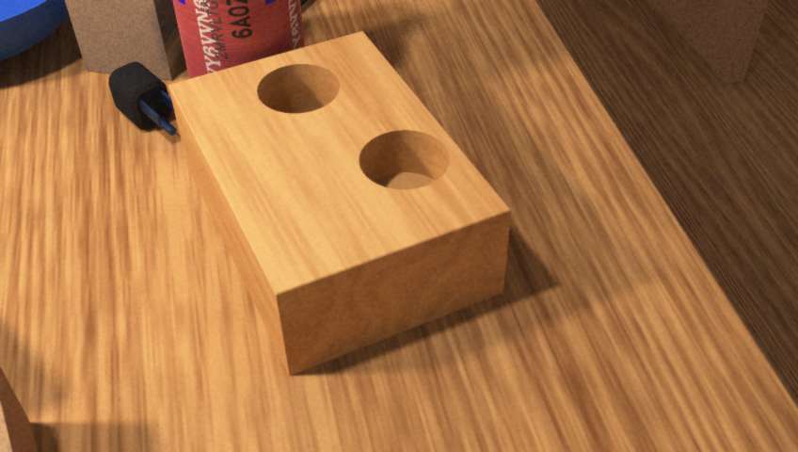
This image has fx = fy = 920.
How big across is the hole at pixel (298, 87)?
1.6 in.
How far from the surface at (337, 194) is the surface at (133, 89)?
6.4 in.
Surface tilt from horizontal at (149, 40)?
90°.
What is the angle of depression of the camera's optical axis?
45°.
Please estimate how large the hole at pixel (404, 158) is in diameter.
1.6 in.
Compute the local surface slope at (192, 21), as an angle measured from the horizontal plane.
90°.
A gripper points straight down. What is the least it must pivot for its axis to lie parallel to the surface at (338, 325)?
0°.
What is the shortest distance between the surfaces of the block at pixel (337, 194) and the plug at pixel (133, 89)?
0.8 in.
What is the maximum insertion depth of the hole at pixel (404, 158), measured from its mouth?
1.0 in.
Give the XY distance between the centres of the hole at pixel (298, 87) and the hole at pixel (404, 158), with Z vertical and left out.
2.9 in.
